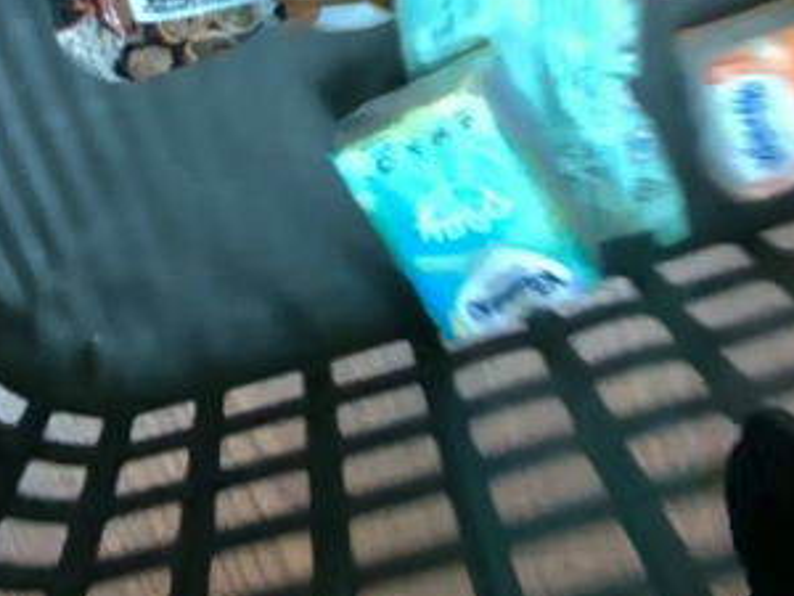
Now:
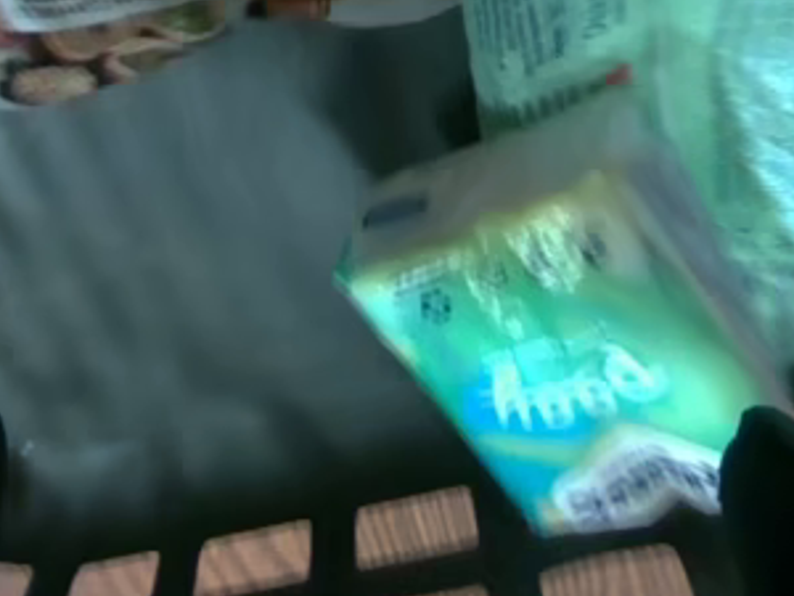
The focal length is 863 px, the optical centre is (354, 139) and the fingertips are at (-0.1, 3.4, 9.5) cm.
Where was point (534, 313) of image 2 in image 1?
[440, 168]
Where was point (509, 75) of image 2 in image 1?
[423, 43]
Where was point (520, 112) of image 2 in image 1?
[430, 66]
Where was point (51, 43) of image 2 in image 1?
[157, 30]
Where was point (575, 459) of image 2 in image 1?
[469, 269]
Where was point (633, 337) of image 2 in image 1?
[496, 180]
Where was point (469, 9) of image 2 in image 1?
[400, 13]
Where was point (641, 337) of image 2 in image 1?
[500, 180]
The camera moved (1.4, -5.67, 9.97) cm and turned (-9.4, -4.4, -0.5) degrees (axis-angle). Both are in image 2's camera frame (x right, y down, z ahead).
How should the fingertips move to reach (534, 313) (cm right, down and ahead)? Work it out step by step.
Match in image 1: (440, 168)
Lens distortion: small
Corrected for the turn = (440, 168) rotated by (9.4, 4.4, 0.5) degrees = (509, 26)
Shift in y = 26 - 313 = -287 px
Pixels from centre = 26 - 139 = -113 px
Depth = (focal length * move down - pixels from centre * move ahead) / shift = (863 * (-5.67) - (-113) * 9.97) / (-287) = (-4893.21 - (-1126.61)) / (-287) = -3766.6 / (-287) = 13.1 cm
Right of the camera = (x - centre x) * depth / focal length = (534 - 354) * 13.1 / 863 = 2.7 cm
Down from the camera = (y - centre y) * depth / focal length = (313 - 139) * 13.1 / 863 = 2.6 cm
Offset = (right, down, depth) - fingertips = (2.7, 2.6, 13.1) - (-0.1, 3.4, 9.5) = (2.8, -0.8, 3.6) cm
Between the fingers? no
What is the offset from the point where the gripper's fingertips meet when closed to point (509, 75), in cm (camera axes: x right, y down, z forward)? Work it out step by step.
Match in image 1: (423, 43)
Lens distortion: small
Corrected for the turn = (423, 43) rotated by (9.4, 4.4, 0.5) degrees = (495, -105)
Shift in y = -105 - 75 = -180 px
Pixels from centre = -105 - 139 = -244 px
Depth = (focal length * move down - pixels from centre * move ahead) / shift = (863 * (-5.67) - (-244) * 9.97) / (-180) = (-4893.21 - (-2432.68)) / (-180) = -2460.53 / (-180) = 13.7 cm
Right of the camera = (x - centre x) * depth / focal length = (509 - 354) * 13.7 / 863 = 2.5 cm
Down from the camera = (y - centre y) * depth / focal length = (75 - 139) * 13.7 / 863 = -1.0 cm
Offset = (right, down, depth) - fingertips = (2.5, -1.0, 13.7) - (-0.1, 3.4, 9.5) = (2.6, -4.4, 4.2) cm
Between the fingers? no
